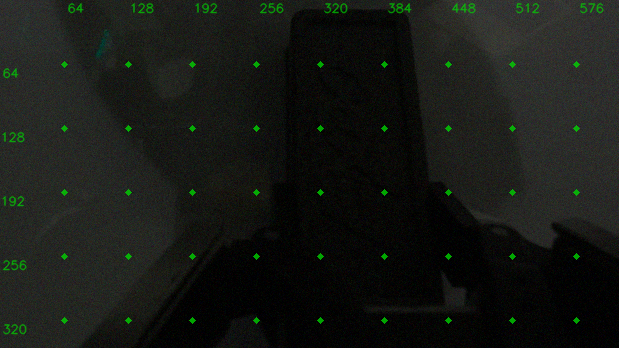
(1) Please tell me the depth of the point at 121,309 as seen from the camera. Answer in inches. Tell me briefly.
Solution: Maybe 4 inches.
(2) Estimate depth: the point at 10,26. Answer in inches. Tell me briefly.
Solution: 8 inches or so.
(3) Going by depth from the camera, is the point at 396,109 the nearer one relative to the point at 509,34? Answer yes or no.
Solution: Yes.
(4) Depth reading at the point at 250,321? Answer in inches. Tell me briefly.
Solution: Depth: 7 inches.
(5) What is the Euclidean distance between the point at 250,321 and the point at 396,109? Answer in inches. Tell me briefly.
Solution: roughly 4 inches
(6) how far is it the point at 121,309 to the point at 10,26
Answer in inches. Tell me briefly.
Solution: The distance is about 7 inches.
